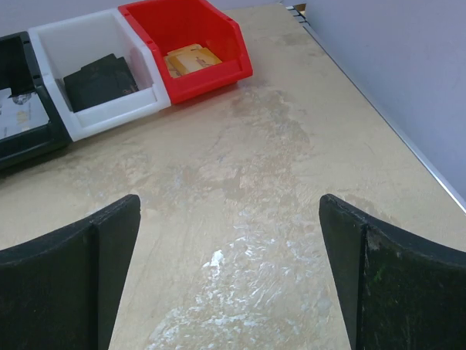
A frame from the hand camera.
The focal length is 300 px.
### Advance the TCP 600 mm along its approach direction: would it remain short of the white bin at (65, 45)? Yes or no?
no

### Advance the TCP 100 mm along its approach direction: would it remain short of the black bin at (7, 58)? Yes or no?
yes

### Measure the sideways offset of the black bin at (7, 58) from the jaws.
296 mm left

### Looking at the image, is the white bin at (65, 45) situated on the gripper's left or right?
left

